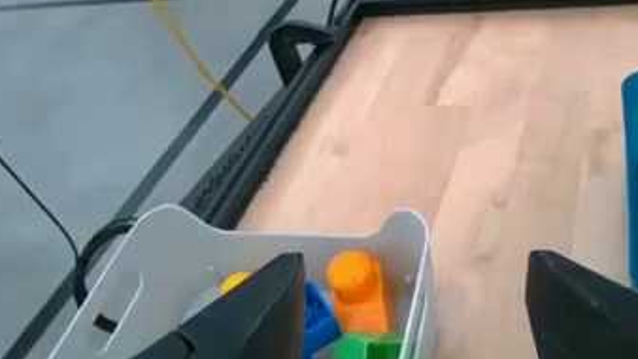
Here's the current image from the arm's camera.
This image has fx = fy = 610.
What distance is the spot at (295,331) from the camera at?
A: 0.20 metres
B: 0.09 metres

B

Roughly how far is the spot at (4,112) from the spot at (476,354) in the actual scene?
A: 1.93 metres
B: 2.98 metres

B

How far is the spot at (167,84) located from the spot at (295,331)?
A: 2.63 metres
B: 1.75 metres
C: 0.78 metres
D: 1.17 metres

A

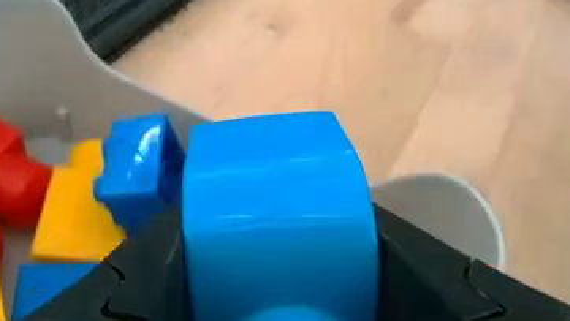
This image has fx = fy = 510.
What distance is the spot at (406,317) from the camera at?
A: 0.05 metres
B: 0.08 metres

B

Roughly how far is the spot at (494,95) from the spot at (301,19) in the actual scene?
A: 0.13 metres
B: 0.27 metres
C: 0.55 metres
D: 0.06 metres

A

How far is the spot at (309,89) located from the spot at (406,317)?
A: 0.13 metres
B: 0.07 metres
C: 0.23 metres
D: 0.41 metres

C

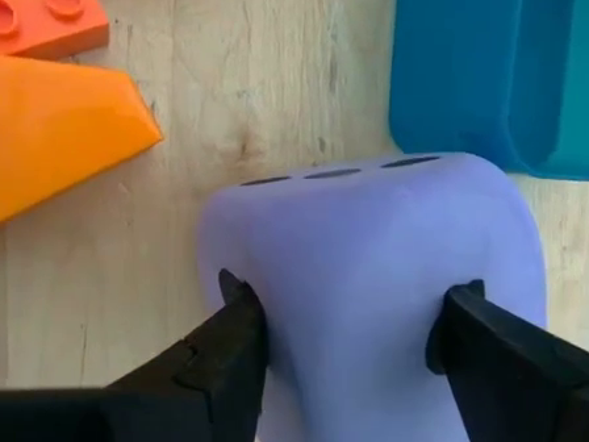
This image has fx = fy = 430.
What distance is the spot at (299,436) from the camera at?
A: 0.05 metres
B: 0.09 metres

B

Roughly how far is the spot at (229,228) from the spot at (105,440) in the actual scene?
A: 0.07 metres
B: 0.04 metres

A

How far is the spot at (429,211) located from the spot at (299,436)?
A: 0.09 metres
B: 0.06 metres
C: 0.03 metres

B

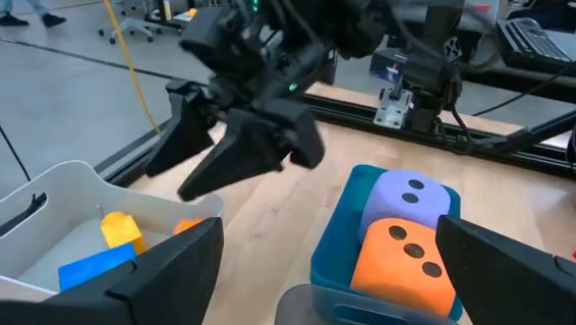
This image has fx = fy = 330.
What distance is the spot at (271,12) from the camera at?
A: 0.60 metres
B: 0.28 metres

B

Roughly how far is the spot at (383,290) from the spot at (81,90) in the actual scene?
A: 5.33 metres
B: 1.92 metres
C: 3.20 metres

C

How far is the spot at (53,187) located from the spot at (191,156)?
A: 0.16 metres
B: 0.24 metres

A

